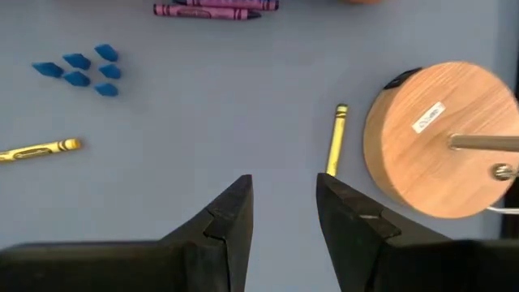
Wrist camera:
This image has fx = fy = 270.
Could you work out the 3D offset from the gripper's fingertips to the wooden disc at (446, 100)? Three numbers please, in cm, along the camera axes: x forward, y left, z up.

(11.8, -15.2, 5.9)

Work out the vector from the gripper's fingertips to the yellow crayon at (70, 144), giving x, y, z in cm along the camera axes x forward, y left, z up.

(10.6, 16.5, 2.0)

